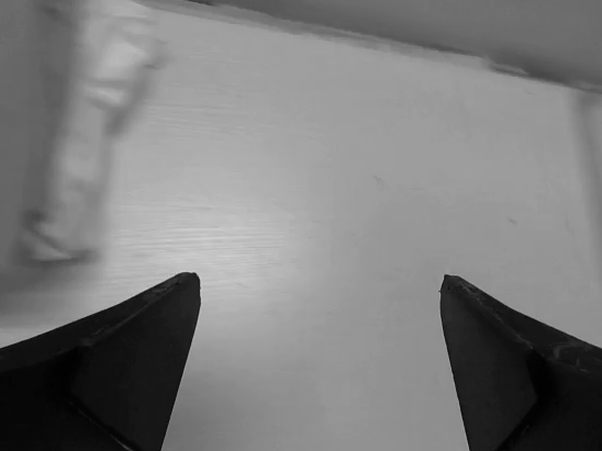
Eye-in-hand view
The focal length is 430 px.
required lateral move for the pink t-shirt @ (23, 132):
left
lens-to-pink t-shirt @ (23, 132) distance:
10.6 inches
